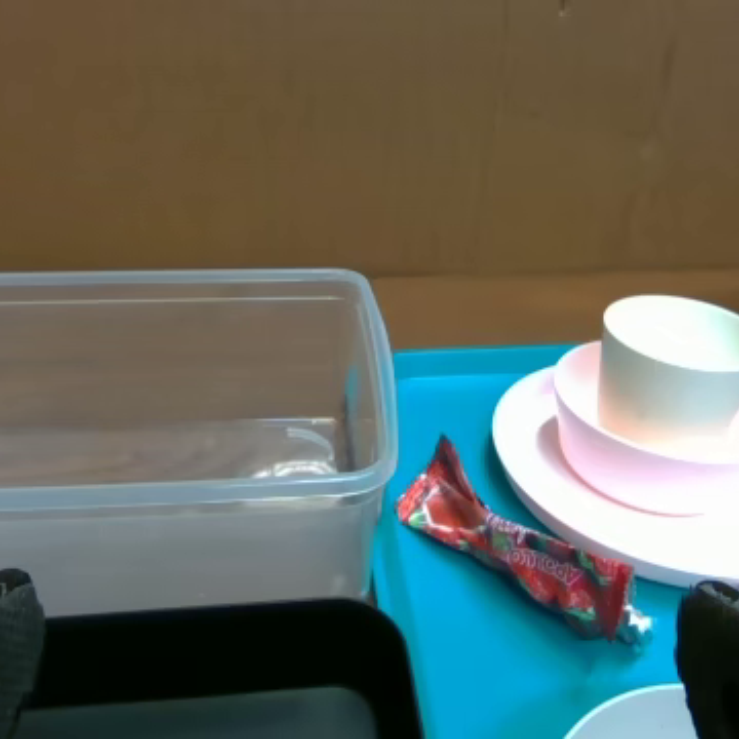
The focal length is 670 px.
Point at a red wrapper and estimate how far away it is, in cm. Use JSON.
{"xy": [577, 581], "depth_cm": 27.1}
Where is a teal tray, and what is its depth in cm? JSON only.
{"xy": [514, 678], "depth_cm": 26.5}
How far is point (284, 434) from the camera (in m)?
0.403
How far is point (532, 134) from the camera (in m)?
0.566
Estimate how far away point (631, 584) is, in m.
0.257
